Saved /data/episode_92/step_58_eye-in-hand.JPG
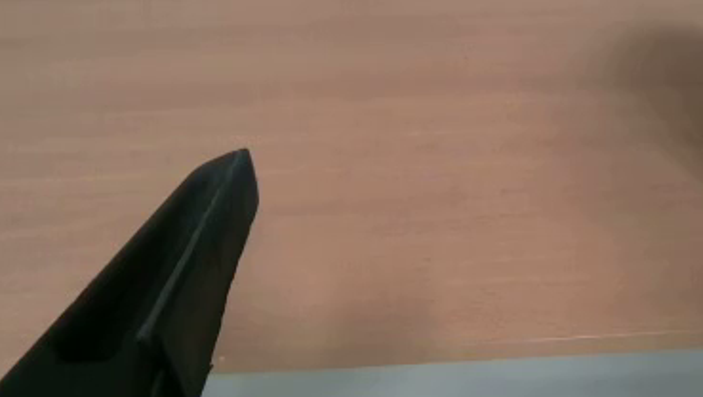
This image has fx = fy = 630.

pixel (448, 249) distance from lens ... 37.1cm
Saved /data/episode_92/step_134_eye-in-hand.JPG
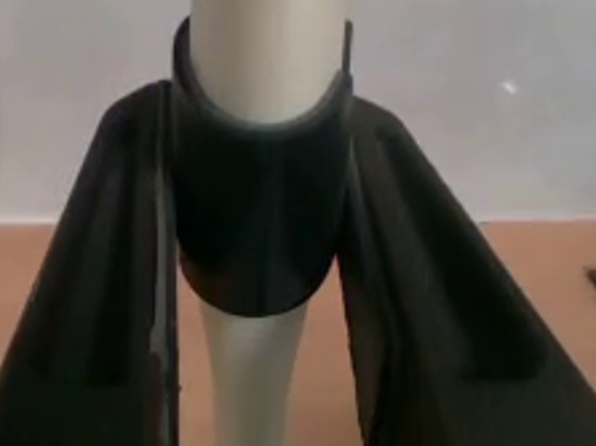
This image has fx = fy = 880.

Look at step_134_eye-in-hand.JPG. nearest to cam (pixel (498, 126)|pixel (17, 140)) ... pixel (17, 140)
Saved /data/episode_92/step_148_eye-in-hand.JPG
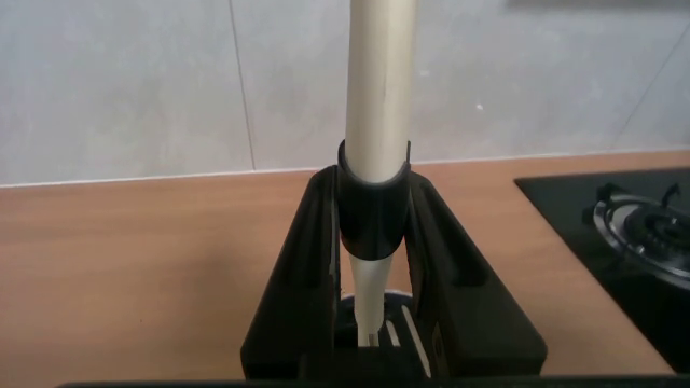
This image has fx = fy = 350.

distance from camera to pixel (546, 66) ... 62.7cm
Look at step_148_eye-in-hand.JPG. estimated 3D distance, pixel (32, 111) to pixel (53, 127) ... 3.2cm
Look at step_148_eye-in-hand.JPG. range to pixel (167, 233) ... 49.8cm
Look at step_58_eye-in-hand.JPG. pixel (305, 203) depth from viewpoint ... 41.0cm
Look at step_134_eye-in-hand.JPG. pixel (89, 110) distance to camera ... 63.8cm
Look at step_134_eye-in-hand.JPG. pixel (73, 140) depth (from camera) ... 64.9cm
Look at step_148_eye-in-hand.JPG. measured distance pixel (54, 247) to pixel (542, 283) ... 67.7cm
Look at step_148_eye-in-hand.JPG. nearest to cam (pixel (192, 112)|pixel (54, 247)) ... pixel (54, 247)
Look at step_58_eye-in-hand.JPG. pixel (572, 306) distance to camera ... 33.2cm
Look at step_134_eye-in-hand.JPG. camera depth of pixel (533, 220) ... 84.0cm
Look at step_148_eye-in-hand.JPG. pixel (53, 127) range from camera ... 54.0cm
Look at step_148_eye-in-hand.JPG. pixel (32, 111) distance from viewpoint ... 51.9cm
